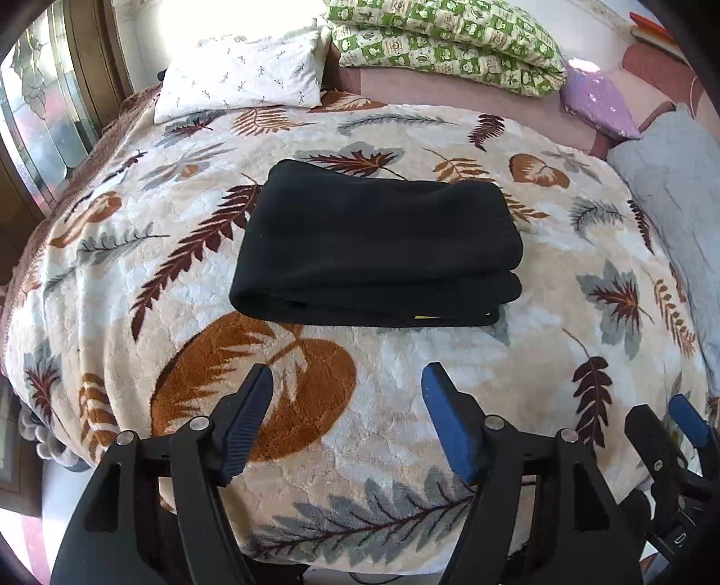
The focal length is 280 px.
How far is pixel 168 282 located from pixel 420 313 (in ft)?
0.692

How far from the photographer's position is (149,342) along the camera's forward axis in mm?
174

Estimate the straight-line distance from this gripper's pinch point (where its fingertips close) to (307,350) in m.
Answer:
0.058

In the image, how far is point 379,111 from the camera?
0.457 metres

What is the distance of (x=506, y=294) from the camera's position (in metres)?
0.171

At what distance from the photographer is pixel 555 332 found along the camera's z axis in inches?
7.52

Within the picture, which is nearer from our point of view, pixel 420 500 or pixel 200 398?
pixel 420 500

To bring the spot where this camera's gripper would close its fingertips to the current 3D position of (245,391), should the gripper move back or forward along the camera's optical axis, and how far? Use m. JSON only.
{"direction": "back", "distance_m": 0.042}

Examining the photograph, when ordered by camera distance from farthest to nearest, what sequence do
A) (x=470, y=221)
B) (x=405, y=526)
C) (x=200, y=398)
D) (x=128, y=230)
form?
(x=128, y=230) → (x=470, y=221) → (x=200, y=398) → (x=405, y=526)

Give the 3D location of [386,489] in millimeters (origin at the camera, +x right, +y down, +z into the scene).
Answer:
(24, 117, 136)

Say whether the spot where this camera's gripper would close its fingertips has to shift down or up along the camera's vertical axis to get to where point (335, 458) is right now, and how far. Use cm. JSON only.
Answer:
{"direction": "down", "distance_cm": 6.3}

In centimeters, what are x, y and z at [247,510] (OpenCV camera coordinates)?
(-6.2, 13.4, 12.5)

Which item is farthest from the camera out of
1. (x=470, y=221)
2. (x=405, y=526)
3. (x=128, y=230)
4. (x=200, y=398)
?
(x=128, y=230)

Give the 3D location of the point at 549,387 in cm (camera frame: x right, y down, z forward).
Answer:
(15.7, 7.2, 16.3)

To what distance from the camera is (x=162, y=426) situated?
0.141 meters

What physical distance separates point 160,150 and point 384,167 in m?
0.432

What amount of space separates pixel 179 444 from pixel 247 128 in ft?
1.661

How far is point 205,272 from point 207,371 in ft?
0.304

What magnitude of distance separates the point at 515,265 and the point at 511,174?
0.262 metres

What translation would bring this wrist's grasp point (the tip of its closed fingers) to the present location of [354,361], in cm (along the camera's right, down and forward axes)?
(0.6, 0.9, 4.9)

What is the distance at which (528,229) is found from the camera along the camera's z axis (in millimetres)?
265

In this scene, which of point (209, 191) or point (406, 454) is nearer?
point (406, 454)

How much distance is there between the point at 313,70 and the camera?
0.415m

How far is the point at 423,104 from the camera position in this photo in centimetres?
49.2

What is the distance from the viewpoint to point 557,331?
19.1cm

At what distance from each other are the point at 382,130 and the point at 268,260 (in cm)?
35.1

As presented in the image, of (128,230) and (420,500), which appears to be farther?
(128,230)
